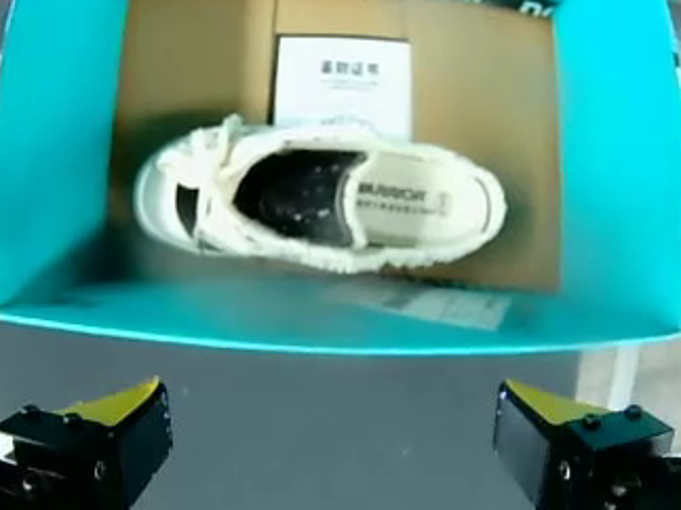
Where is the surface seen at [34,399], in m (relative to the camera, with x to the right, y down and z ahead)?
(-0.304, 0.149, 0.353)

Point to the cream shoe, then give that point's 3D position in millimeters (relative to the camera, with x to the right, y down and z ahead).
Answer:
(325, 201), at (-9, -31, 257)

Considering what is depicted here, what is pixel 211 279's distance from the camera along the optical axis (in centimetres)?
34.3

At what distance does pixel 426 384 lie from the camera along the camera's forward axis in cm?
35.8

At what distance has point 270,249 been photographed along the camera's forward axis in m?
0.251

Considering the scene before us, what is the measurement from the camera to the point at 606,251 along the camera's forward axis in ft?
0.925

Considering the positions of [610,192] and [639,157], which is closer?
[639,157]

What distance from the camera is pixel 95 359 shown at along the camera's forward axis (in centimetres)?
35.2

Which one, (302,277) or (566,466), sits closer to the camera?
(566,466)

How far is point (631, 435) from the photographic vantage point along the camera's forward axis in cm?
7.0

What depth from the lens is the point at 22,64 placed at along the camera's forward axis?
20.1 cm

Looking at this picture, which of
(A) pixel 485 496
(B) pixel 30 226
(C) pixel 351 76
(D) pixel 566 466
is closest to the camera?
(D) pixel 566 466

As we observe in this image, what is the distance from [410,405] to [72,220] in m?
0.305

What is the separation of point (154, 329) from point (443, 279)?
0.758 ft

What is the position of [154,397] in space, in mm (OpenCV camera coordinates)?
(-46, 36, 99)

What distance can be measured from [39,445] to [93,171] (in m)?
0.299

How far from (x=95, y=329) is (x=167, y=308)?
43 mm

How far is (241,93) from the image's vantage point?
339 millimetres
